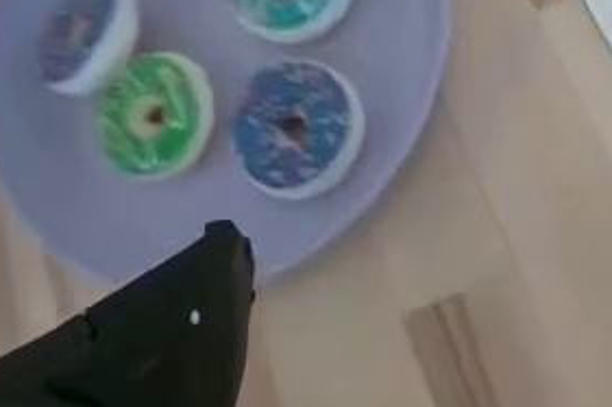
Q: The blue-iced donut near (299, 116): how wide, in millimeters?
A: about 47 mm
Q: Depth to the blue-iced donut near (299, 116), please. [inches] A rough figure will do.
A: about 10 in
